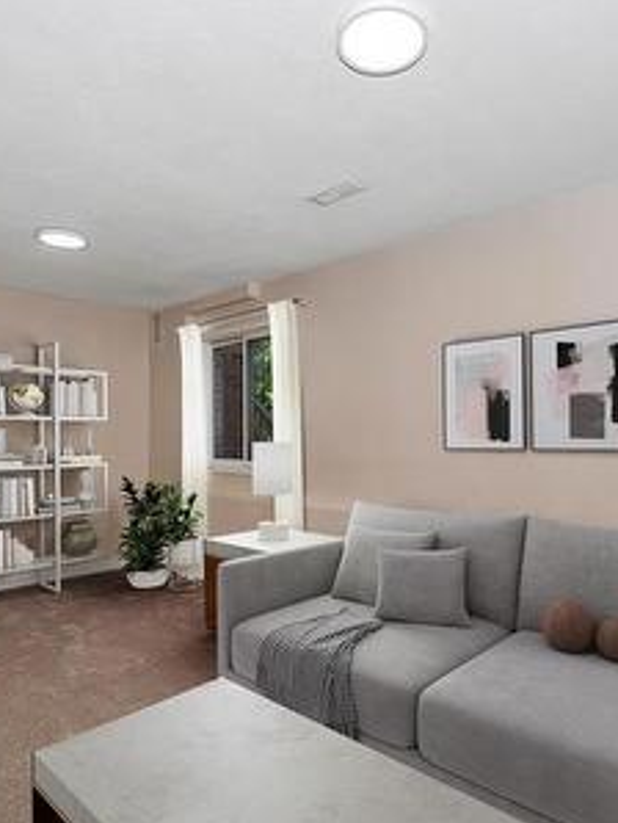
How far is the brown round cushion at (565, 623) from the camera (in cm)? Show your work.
Opposite edges: (540, 626), (597, 626)
Actual size ~ 20.0 cm
Apparent size = 597 - 540 = 57 px
Focal length ~ 560 px
Distance = focal length * actual size / apparent size = 560 * 20.0 / 57 = 196.5 cm
